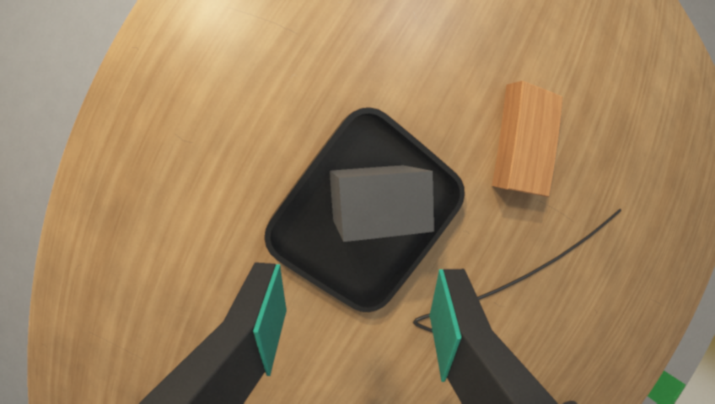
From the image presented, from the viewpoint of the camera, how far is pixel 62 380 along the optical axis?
25.5cm

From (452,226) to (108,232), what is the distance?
31.2 centimetres

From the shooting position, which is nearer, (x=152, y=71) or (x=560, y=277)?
(x=152, y=71)

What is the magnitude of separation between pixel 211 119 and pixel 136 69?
8.6 centimetres

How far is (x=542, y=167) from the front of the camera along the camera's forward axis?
276mm

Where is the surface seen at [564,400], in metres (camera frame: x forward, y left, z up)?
(0.383, -0.309, -0.296)

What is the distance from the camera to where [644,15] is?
1.012 ft

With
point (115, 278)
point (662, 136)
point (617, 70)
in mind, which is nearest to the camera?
point (115, 278)

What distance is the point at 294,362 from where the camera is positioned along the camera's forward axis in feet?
0.97

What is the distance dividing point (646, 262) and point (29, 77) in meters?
1.87

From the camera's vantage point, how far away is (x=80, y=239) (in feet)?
0.79

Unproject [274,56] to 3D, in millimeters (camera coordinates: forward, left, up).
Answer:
(250, 66, 116)

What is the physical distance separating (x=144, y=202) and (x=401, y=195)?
0.691ft

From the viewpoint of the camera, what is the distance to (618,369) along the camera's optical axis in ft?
1.32

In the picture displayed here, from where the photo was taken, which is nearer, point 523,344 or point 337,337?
point 337,337

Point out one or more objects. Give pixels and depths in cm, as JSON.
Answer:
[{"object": "block", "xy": [382, 202], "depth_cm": 21.5}, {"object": "tray", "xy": [315, 231], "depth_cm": 27.6}]

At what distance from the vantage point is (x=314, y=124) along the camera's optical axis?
10.44 inches

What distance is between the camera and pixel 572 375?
37.5cm
